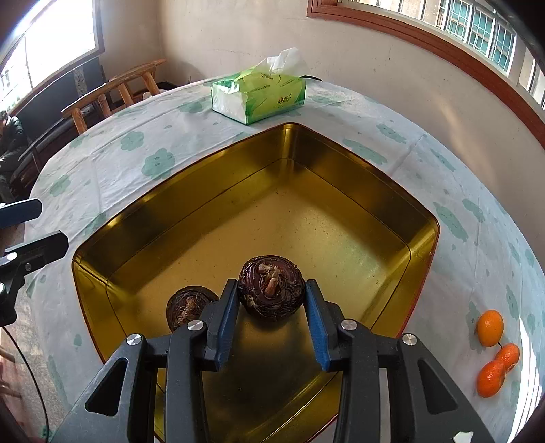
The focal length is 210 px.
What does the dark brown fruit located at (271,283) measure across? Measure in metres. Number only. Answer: 0.035
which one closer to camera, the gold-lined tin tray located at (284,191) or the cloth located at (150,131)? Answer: gold-lined tin tray
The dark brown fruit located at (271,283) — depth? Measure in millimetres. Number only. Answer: 105
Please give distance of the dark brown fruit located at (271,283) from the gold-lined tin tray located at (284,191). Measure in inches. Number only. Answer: 4.6
